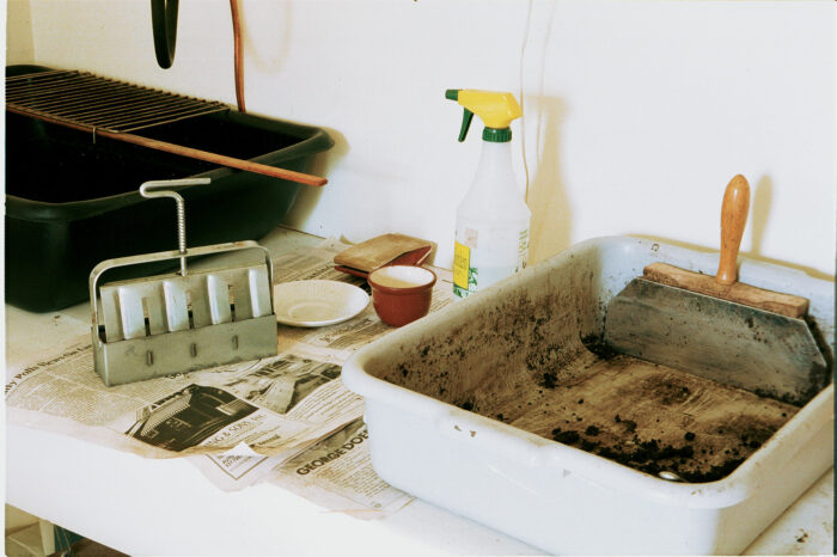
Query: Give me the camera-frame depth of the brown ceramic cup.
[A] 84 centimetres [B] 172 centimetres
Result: [B]
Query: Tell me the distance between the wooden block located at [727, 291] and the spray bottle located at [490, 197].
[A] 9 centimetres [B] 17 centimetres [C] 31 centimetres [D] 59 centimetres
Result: [C]
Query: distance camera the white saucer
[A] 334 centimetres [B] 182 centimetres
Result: [B]
